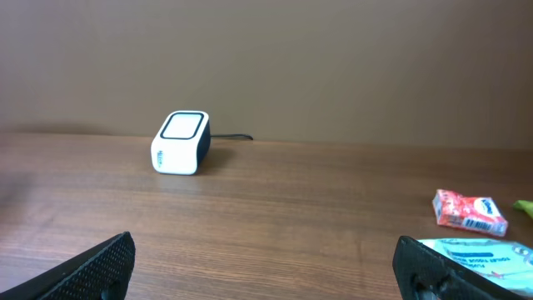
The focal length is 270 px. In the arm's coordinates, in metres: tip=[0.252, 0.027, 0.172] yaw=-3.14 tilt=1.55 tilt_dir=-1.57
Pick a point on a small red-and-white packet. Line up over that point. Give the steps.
Small red-and-white packet: pixel (467, 212)
Where the gripper would land: below the picture
Gap right in the picture ~ 0.266 m
Gap up in the picture ~ 0.218 m
Picture right, in the arm's axes = (cos(yaw), sin(yaw)) = (cos(-3.14), sin(-3.14)) = (-1.000, -0.002)
Picture up, in the arm's axes = (-sin(yaw), cos(yaw)) = (0.002, -1.000)
Move = gap right * picture right + gap up * picture up = 0.266 * (-1.000, -0.002) + 0.218 * (0.002, -1.000) = (-0.266, -0.219) m
Goal = tip + move = (0.252, 0.027) + (-0.266, -0.219) = (-0.014, -0.192) m
Distance to move = sqrt((-0.266)**2 + (-0.219)**2) = 0.345 m
Lined up to begin with (within 0.02 m)? 0.345 >= 0.02, so no
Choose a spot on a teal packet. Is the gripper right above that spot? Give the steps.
Teal packet: pixel (498, 259)
Where the gripper would land: below the picture
Gap right in the picture ~ 0.246 m
Gap up in the picture ~ 0.139 m
Picture right, in the arm's axes = (cos(yaw), sin(yaw)) = (cos(-3.14), sin(-3.14)) = (-1.000, -0.002)
Picture up, in the arm's axes = (-sin(yaw), cos(yaw)) = (0.002, -1.000)
Move = gap right * picture right + gap up * picture up = 0.246 * (-1.000, -0.002) + 0.139 * (0.002, -1.000) = (-0.246, -0.139) m
Goal = tip + move = (0.252, 0.027) + (-0.246, -0.139) = (0.006, -0.112) m
Distance to move = sqrt((-0.246)**2 + (-0.139)**2) = 0.283 m
Lined up (within 0.02 m)? 0.283 >= 0.02, so no
